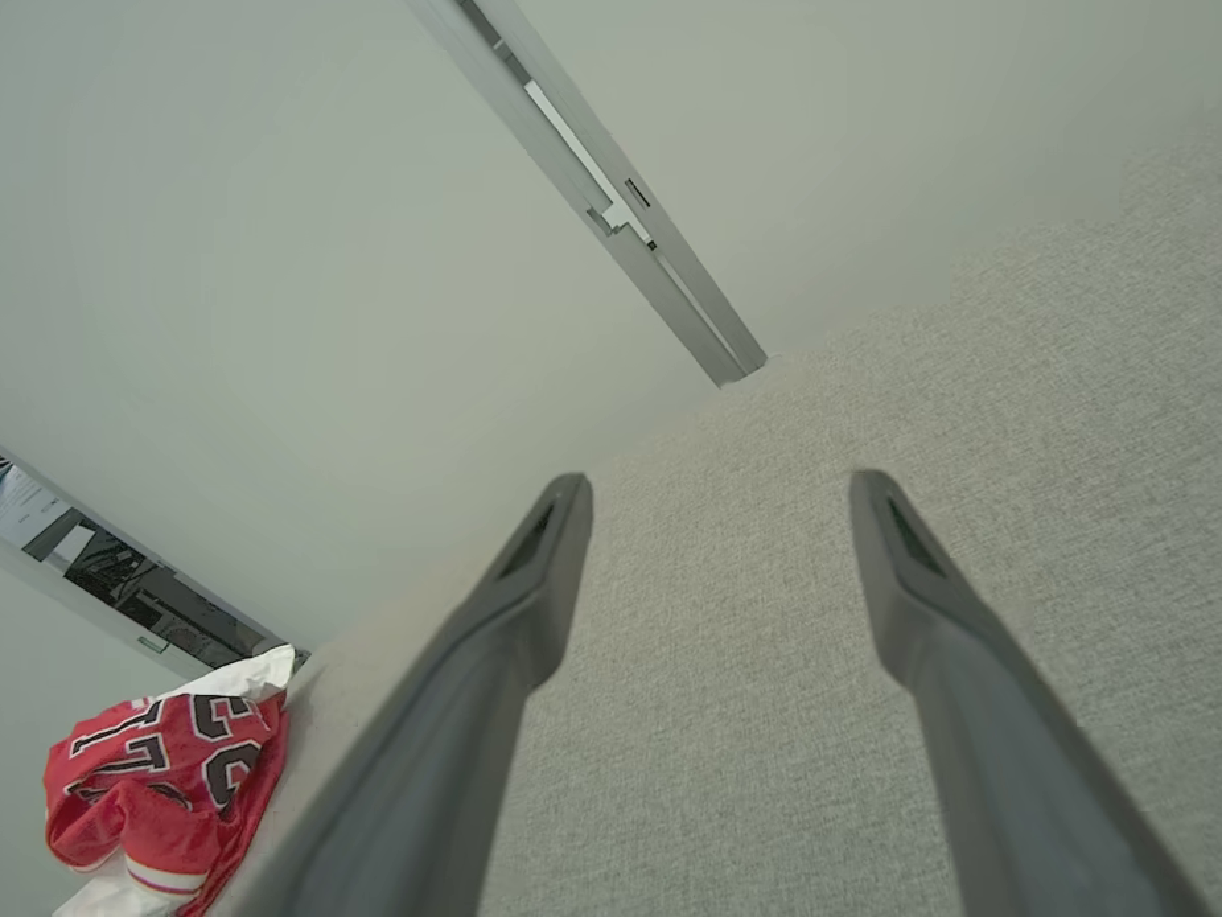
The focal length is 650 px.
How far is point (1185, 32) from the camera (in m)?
0.587
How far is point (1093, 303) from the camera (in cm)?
30.2
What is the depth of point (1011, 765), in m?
0.063
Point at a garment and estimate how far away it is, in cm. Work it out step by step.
Position in the image: (169, 773)
Endpoints: (69, 736), (259, 815)
Apparent size = √((259 - 69)² + (815 - 736)²) = 206 px
True size ≈ 13.4 cm
Distance from the camera = focal length · true size / apparent size = 650 · 13.4 / 206 = 42.3 cm
